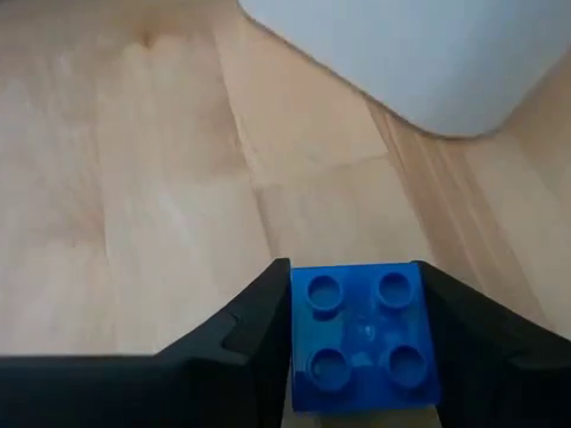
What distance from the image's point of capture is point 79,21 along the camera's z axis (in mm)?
172

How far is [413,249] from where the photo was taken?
0.12m

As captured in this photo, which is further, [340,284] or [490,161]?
[490,161]

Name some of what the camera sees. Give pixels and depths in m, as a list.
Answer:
- small blue brick [363, 339]: 0.088 m

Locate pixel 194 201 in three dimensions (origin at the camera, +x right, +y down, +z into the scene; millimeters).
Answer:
(-30, -4, 131)

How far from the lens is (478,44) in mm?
97

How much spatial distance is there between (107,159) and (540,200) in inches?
5.95

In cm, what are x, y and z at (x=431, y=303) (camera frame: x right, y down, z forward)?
(3.3, 2.0, 8.4)

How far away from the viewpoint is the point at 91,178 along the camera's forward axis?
0.448ft

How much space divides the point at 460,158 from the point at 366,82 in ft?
0.14

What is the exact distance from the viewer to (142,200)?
0.13 metres

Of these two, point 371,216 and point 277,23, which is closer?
point 371,216

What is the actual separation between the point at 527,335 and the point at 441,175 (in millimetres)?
79

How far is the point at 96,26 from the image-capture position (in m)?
0.17

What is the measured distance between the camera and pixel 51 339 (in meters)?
0.11

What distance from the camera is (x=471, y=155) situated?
0.442 feet

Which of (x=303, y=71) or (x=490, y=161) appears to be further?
(x=303, y=71)
